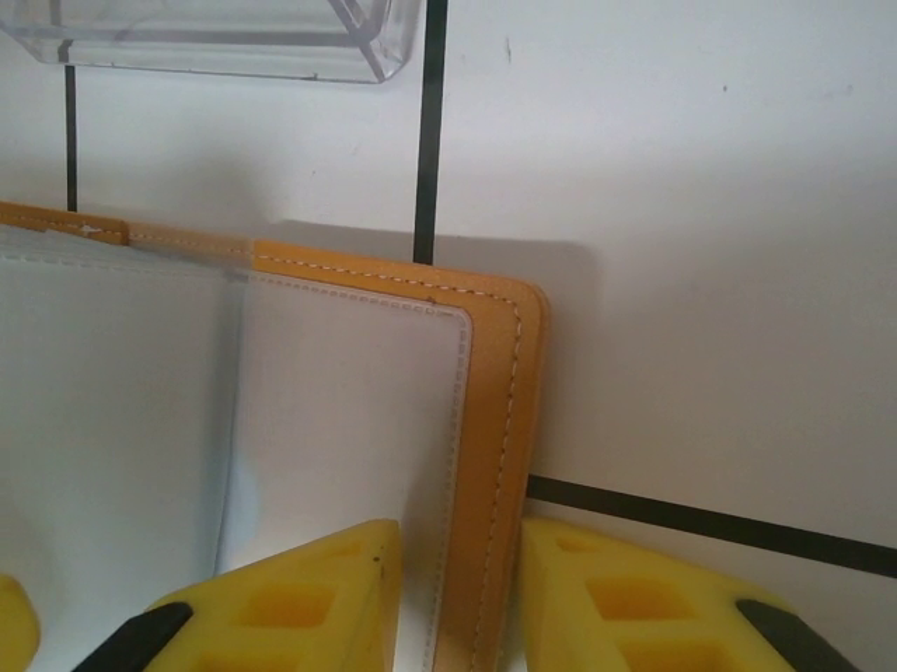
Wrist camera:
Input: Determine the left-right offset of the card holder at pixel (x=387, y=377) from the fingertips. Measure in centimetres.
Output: left: 1.2 cm
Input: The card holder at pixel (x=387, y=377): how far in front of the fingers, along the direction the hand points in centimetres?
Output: 1.3 cm
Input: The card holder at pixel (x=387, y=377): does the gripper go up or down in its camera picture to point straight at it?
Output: up
